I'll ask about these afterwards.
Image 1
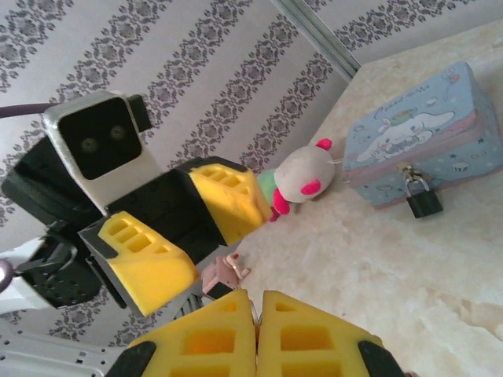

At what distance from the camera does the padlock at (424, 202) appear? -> 14.5 inches
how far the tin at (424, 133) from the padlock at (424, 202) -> 3.2 inches
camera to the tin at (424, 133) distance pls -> 14.0 inches
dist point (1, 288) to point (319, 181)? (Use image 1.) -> 17.6 inches
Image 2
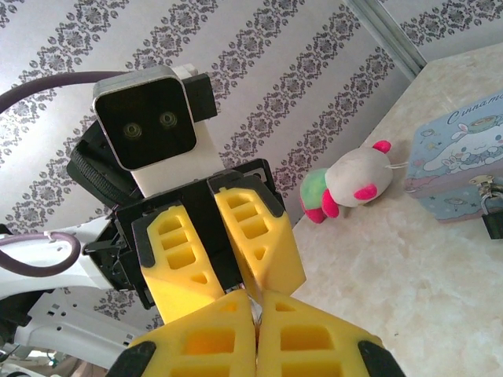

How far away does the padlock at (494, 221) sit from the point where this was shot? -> 13.0 inches
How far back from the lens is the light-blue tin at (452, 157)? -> 14.4 inches
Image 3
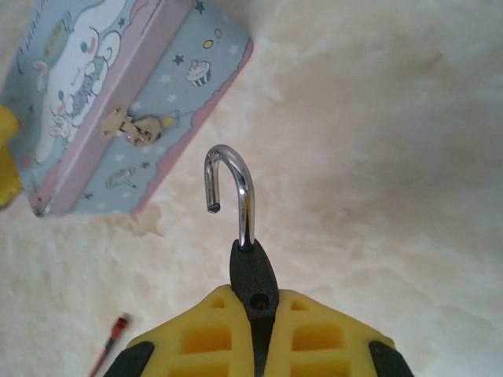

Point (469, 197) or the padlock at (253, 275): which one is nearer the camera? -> The padlock at (253, 275)
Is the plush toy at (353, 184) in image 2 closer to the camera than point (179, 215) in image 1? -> No
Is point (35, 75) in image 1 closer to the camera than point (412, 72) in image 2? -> Yes
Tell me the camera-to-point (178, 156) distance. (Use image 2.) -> 7.0 inches
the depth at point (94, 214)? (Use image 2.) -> 25.9 inches
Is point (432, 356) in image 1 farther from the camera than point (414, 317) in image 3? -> Yes
